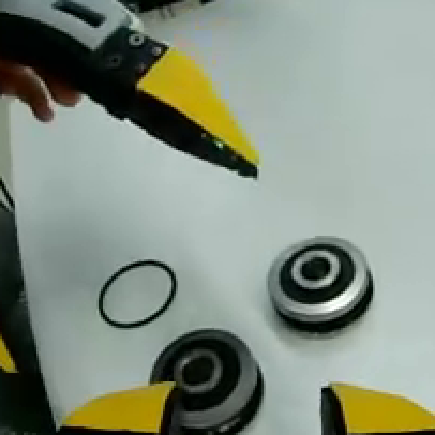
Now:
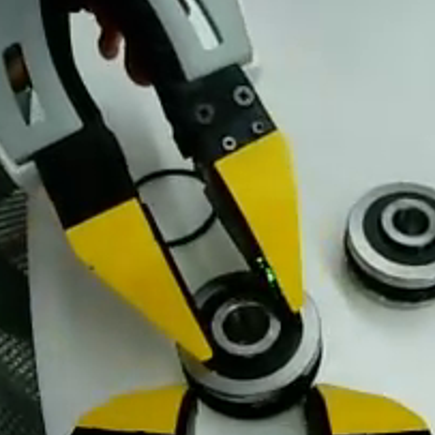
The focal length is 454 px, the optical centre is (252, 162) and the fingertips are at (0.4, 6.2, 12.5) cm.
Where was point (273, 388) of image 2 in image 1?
[224, 415]
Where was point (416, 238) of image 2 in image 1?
[323, 281]
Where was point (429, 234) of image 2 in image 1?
[332, 276]
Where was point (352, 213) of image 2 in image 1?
[271, 271]
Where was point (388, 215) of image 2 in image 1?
[297, 269]
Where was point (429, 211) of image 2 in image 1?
[331, 257]
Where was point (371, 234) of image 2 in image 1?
[286, 286]
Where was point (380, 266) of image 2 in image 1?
[298, 309]
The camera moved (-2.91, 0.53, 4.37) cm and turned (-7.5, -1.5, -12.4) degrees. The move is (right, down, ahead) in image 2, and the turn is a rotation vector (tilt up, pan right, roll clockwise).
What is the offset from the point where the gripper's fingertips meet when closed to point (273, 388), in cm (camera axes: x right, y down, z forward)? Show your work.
In image 1: (224, 415)
Lens distortion: too large to triangulate
Estimated depth ≈ 11.0 cm
Right of the camera ≈ 0.6 cm
Down from the camera ≈ 6.0 cm
Offset = (right, down, depth) - fingertips = (0.6, 6.0, 11.0) - (0.4, 6.2, 12.5) = (0.2, -0.2, -1.5) cm
Would the fingertips close on that exact spot? yes
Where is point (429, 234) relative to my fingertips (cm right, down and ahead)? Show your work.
In image 1: (332, 276)
Lens distortion: too large to triangulate
Estimated depth ≈ 13.6 cm
Right of the camera ≈ 5.7 cm
Down from the camera ≈ 2.3 cm
Offset = (right, down, depth) - fingertips = (5.7, 2.3, 13.6) - (0.4, 6.2, 12.5) = (5.3, -3.9, 1.1) cm
Would the fingertips close on that exact spot? no
